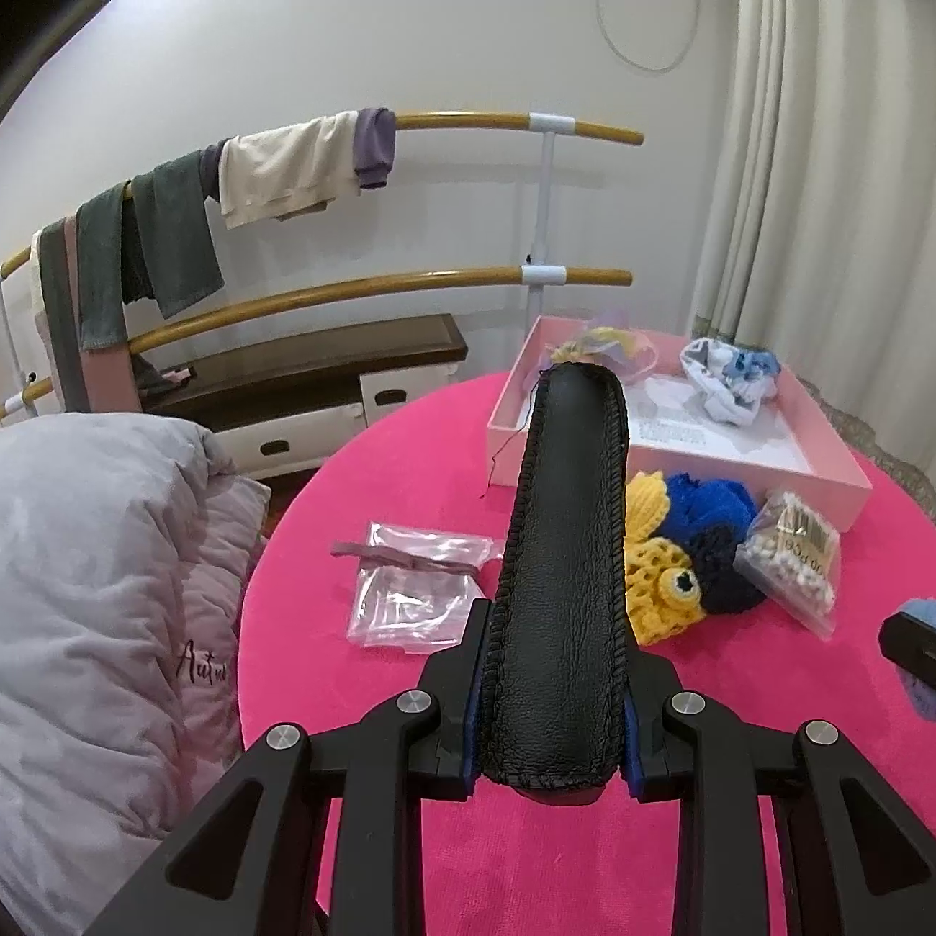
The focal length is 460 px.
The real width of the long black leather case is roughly three centimetres.
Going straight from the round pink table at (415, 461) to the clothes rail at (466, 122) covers one hundred eighteen centimetres.
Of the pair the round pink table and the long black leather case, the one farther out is the round pink table.
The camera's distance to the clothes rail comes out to ninety-six centimetres.
